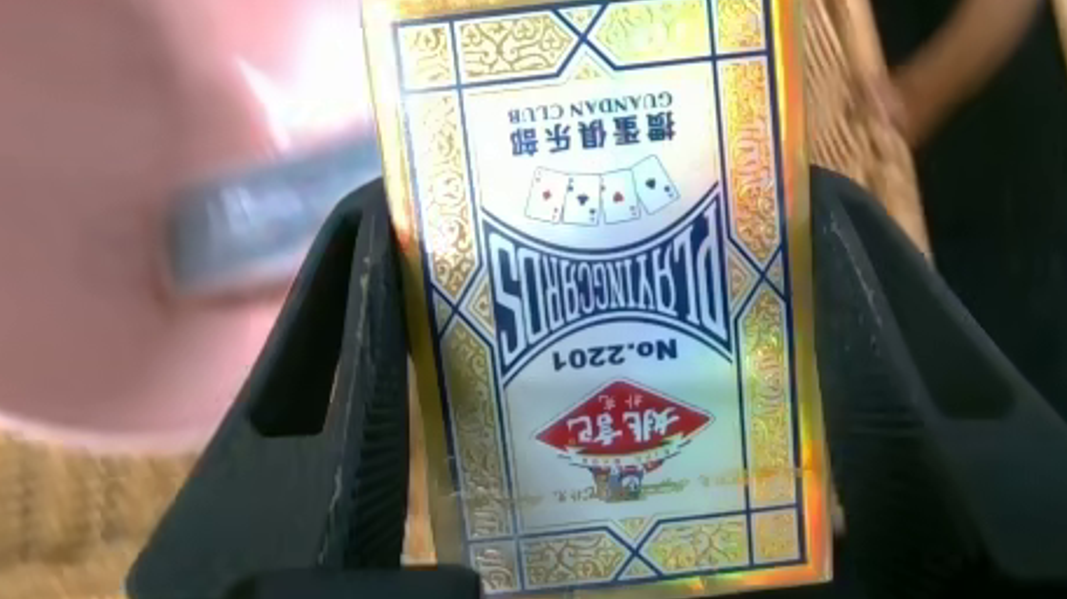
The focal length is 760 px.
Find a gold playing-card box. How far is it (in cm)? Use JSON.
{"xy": [588, 106], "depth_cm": 10.0}
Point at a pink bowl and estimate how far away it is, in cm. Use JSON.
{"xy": [85, 40], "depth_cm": 21.7}
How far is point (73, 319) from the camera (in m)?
0.197
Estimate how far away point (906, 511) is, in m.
0.076
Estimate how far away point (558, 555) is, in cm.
10.8
